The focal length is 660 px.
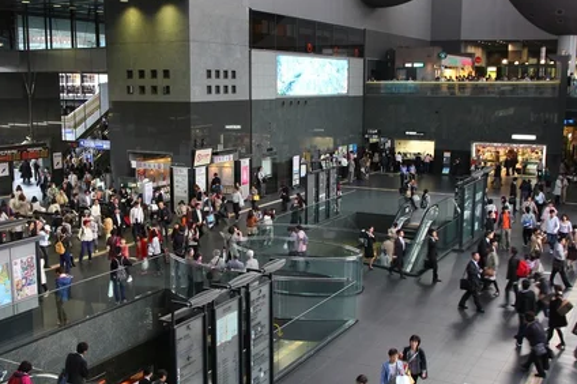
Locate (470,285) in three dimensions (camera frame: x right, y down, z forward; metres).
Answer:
(3.73, 1.91, 13.70)

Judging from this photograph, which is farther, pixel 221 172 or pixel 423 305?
pixel 221 172

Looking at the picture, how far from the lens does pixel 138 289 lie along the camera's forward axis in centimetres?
1444

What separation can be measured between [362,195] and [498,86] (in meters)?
14.6

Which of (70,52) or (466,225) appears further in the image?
(70,52)

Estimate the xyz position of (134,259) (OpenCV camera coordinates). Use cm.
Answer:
(-380, 166, 1622)

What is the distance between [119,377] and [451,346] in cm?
724

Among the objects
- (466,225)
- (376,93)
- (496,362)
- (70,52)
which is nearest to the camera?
(496,362)

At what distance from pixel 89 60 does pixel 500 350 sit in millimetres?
25373

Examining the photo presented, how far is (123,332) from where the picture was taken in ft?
46.5

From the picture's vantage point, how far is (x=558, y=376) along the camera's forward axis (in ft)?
34.8

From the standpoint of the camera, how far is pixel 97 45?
3260 cm

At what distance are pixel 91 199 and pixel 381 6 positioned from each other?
845 inches

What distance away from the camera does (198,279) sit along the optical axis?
14.4 meters

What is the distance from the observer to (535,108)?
110 feet

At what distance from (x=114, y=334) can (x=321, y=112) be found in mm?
21431

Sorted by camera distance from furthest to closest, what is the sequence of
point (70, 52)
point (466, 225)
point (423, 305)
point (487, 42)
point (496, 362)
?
point (487, 42) > point (70, 52) > point (466, 225) > point (423, 305) > point (496, 362)

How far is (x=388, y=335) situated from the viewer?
12.5 metres

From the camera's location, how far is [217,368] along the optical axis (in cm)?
844

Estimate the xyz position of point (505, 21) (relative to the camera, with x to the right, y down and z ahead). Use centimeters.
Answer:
(1372, -1080, 4242)

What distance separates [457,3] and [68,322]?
1473 inches

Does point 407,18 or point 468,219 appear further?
point 407,18

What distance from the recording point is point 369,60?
3729cm
